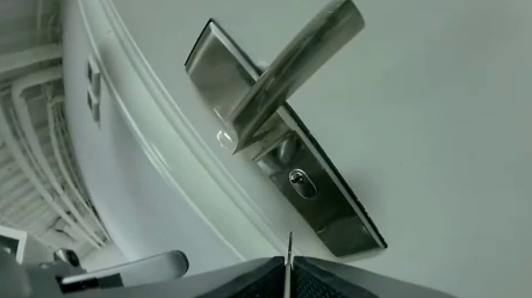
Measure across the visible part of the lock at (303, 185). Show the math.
True span ≈ 3.8 cm
Opposite edges: (290, 171), (315, 197)
Span in the image = √((315 − 290)² + (197 − 171)²) = 36 px
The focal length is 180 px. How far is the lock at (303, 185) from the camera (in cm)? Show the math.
Distance from the camera = focal length × true span / span in the image = 180 × 3.8 / 36 = 19.0 cm
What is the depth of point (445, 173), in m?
0.127
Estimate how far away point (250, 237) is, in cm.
27.0
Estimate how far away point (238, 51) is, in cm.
14.8
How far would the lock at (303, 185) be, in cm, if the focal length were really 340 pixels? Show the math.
Distance from the camera = focal length × true span / span in the image = 340 × 3.8 / 36 = 35.9 cm
